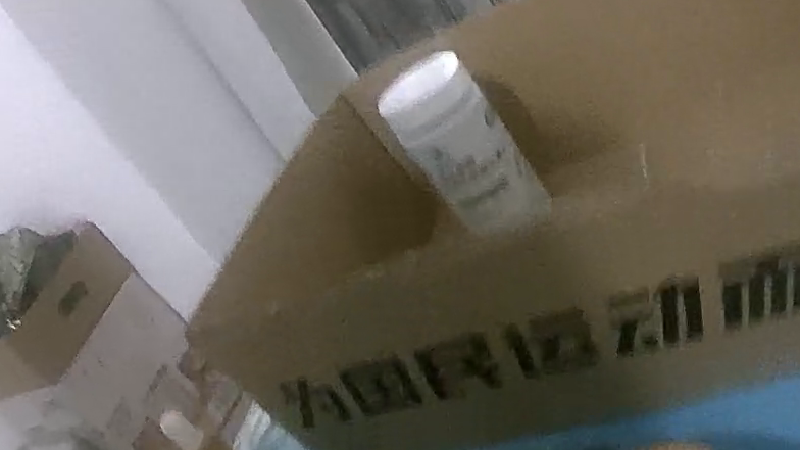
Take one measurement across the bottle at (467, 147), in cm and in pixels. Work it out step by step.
Real span ≈ 5.2 cm
Edges: (426, 175), (502, 124)
Apparent span = √((502 − 426)² + (175 − 124)²) = 92 px
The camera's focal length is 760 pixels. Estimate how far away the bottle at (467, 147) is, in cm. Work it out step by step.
Depth = focal length × real span / apparent span = 760 × 5.2 / 92 = 43.0 cm
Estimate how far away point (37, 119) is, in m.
1.159
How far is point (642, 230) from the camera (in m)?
0.236
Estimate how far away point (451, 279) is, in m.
0.268
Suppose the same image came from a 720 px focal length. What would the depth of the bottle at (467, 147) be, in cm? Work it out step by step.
Depth = focal length × real span / apparent span = 720 × 5.2 / 92 = 40.7 cm
